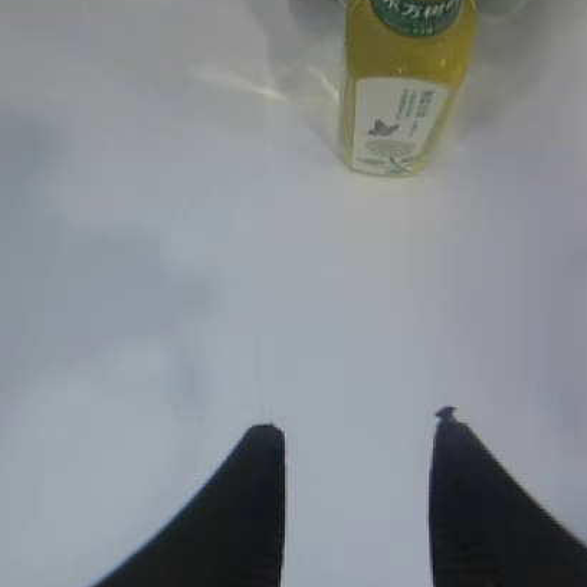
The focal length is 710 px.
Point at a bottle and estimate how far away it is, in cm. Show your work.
Position in the image: (409, 38)
Edges: (346, 66), (464, 74)
Size in the image = sqrt((464 - 346)^2 + (74 - 66)^2) = 118 px
True size ≈ 5.5 cm
Distance = focal length * true size / size in the image = 710 * 5.5 / 118 = 33.1 cm
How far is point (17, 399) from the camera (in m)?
0.41
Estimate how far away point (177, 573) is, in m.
0.07
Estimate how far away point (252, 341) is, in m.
0.43
